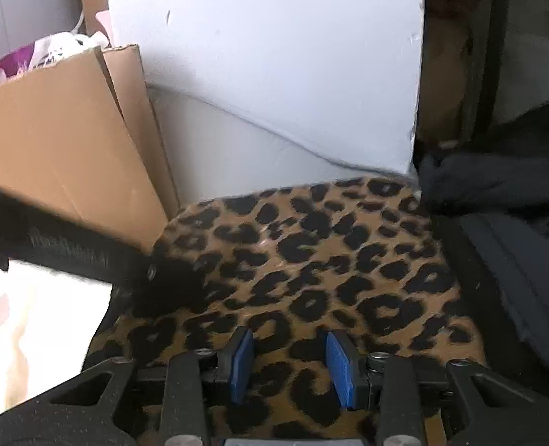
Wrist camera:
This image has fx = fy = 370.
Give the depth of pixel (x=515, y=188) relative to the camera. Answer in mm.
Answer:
225 millimetres
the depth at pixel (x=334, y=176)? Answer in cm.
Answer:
27.7 centimetres
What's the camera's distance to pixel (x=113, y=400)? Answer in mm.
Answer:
65 millimetres
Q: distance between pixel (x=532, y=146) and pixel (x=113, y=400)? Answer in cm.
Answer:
35.9 centimetres
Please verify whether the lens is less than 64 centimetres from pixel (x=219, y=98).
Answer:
yes
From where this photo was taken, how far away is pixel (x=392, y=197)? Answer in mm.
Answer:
235 millimetres
